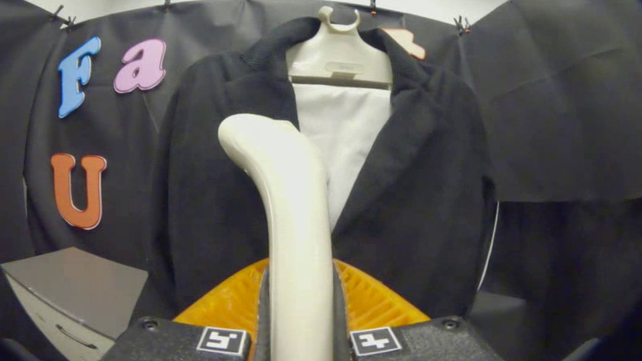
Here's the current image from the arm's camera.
the jacket @ (x=429, y=185) depth (from camera):
26.2 cm
viewer distance to the spot at pixel (x=466, y=26):
73.5 cm
farther of the spot at pixel (x=213, y=251) and the spot at pixel (x=267, y=58):
The spot at pixel (x=267, y=58)
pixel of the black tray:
No black tray visible
